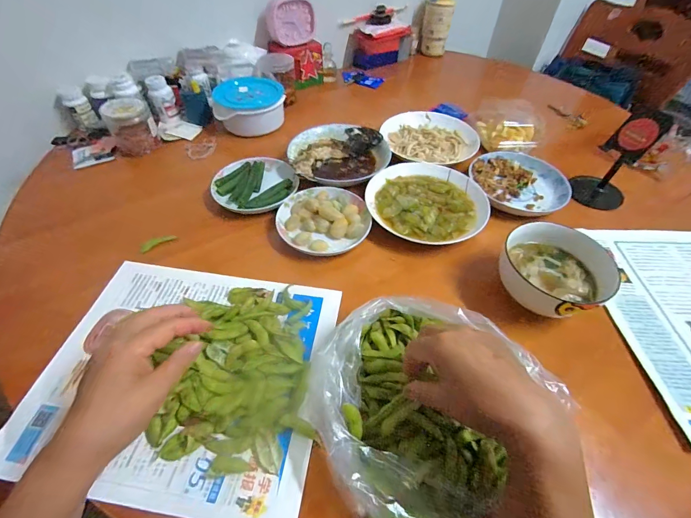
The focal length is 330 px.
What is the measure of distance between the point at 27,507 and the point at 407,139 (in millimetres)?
736

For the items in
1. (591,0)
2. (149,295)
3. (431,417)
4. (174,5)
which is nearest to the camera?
(431,417)

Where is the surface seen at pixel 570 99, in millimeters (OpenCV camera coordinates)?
(604, -427, 890)

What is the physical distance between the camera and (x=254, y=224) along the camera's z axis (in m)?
0.558

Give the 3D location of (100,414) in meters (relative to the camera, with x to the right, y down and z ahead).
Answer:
(-0.190, 0.121, 0.259)

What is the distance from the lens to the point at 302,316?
0.450m

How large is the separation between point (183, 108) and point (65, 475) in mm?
779

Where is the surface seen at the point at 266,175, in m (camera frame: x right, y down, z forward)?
(-0.155, -0.162, 0.644)

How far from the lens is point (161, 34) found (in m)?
0.873

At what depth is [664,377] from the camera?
1.356ft

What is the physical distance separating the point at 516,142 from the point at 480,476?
63.5cm

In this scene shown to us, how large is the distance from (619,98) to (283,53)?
115.6 centimetres

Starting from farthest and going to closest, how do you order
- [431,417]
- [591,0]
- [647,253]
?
1. [591,0]
2. [647,253]
3. [431,417]

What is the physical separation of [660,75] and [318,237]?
128.3cm

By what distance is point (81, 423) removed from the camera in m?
0.254

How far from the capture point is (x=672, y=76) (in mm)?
1028

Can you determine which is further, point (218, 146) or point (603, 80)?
point (603, 80)

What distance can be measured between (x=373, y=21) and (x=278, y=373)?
3.527 ft

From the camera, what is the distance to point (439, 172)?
2.048 ft

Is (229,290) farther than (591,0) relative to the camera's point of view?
No

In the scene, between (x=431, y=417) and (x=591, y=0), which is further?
(x=591, y=0)

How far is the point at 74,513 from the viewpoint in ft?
0.829

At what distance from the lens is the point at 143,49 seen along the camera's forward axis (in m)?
0.862
